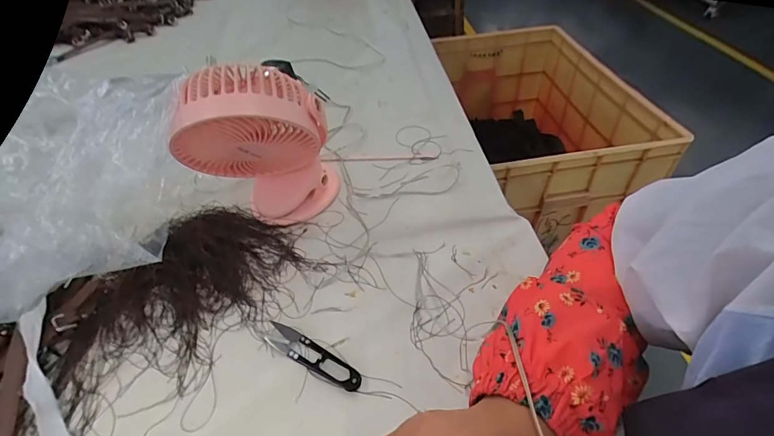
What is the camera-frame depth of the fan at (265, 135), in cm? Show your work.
Edge pixels: (169, 144), (325, 144)
Real size parallel to the image plane ≈ 16.2 cm
Apparent size = 325 − 169 = 156 px
Focal length ≈ 410 px
Distance = focal length × real size ÷ apparent size = 410 × 16.2 ÷ 156 = 42.6 cm
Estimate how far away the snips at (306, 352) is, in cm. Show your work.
Edge pixels: (270, 322), (361, 379)
Real size parallel to the image plane ≈ 9.5 cm
Apparent size = √((361 − 270)² + (379 − 322)²) = 107 px
Distance = focal length × real size ÷ apparent size = 410 × 9.5 ÷ 107 = 36.4 cm
